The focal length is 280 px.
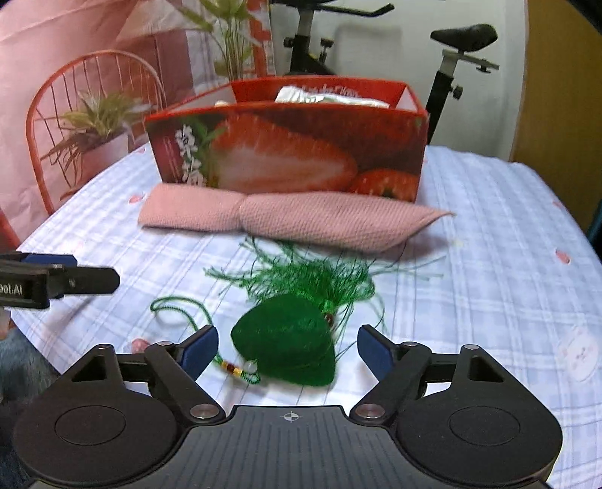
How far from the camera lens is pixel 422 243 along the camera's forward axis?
277 mm

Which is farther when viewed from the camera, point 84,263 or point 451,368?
point 84,263

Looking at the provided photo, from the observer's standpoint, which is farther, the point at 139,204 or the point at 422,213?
the point at 139,204

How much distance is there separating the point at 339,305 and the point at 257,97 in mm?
424

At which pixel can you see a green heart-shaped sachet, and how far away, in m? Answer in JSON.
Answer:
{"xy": [286, 339], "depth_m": 0.131}

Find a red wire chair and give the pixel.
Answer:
(94,87)

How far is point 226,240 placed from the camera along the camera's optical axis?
0.306 m

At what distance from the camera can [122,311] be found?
24.3cm

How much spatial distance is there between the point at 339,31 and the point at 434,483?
1.619m

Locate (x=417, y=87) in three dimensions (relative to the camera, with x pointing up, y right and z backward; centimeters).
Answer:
(88.8, 65.4, -110.3)

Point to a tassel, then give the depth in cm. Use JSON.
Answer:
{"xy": [320, 278], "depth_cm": 24.3}

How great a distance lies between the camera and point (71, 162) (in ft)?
1.744

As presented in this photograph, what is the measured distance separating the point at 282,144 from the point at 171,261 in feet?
0.563

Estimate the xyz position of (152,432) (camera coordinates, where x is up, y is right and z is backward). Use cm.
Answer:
(-3.5, -2.8, -4.5)

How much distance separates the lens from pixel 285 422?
5.4 centimetres

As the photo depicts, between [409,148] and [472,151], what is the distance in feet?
4.298

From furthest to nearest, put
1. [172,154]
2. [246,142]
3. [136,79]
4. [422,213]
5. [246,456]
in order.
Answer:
[136,79] > [172,154] > [246,142] > [422,213] > [246,456]

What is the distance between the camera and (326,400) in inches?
6.65

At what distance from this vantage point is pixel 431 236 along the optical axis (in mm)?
283

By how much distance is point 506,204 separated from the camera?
0.325 m
